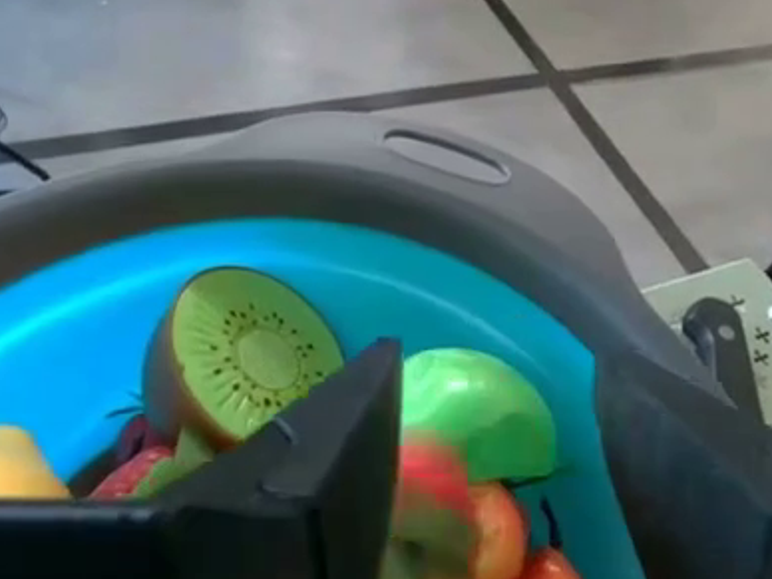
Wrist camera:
1. Sideways adjustment for the green fruit seen at (472, 402)? Reply in plain English.
Measured left/right from the fingertips, the green fruit seen at (472, 402) sits 0.3 centimetres left.
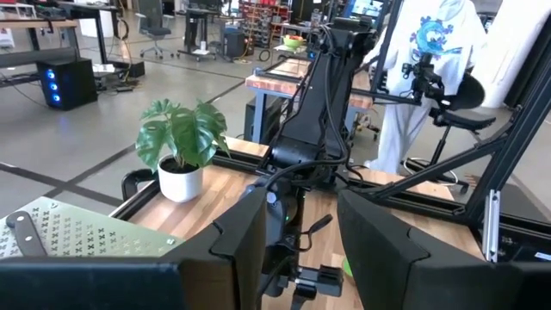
2. Sideways adjustment for the potted plant? Reply in plain English.
Measured left/right from the fingertips, the potted plant sits 17.9 centimetres left.
